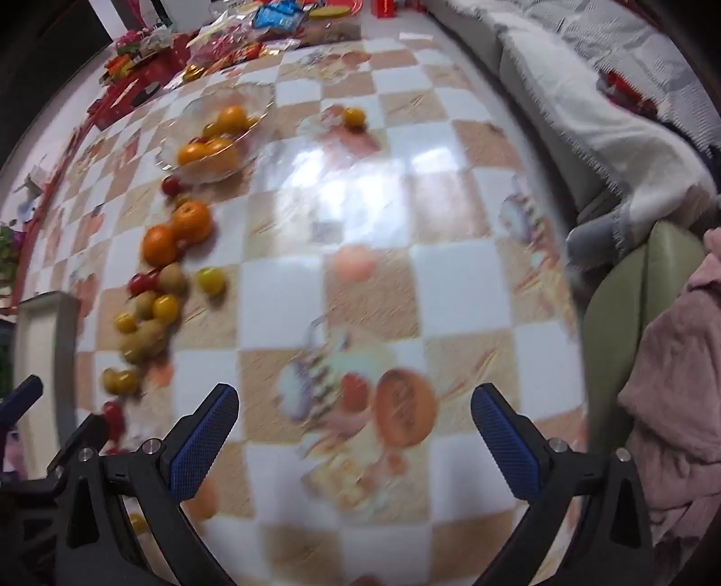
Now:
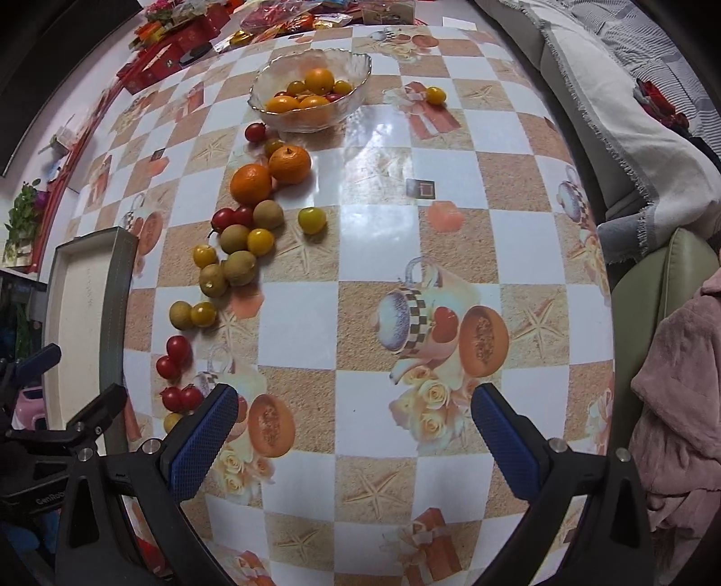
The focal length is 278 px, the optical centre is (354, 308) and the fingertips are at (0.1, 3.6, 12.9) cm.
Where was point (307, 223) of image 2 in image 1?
[206, 286]
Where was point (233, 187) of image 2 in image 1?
[143, 250]
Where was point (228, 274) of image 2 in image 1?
[140, 344]
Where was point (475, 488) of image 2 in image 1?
[412, 557]
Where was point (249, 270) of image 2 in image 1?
[156, 342]
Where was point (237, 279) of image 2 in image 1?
[148, 350]
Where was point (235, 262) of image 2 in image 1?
[143, 333]
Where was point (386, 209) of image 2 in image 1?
[289, 261]
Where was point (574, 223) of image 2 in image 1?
[522, 247]
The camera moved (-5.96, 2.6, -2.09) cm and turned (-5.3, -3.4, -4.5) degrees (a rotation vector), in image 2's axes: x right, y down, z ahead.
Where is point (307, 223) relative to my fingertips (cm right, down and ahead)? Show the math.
Match in image 1: (206, 286)
Lens distortion: too large to triangulate
Depth by eye: about 20.6 cm
Right of the camera: about -3.6 cm
Down from the camera: about -6.6 cm
Offset = (right, down, depth) - fingertips = (-3.6, -6.6, 20.6) - (0.1, 3.6, 12.9) = (-3.7, -10.2, 7.7) cm
Between the fingers? no
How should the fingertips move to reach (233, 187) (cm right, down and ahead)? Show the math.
Match in image 1: (143, 250)
Lens distortion: too large to triangulate
Depth by eye: about 20.7 cm
Right of the camera: about -10.4 cm
Down from the camera: about -10.4 cm
Offset = (right, down, depth) - fingertips = (-10.4, -10.4, 20.7) - (0.1, 3.6, 12.9) = (-10.5, -14.0, 7.8) cm
Between the fingers? no
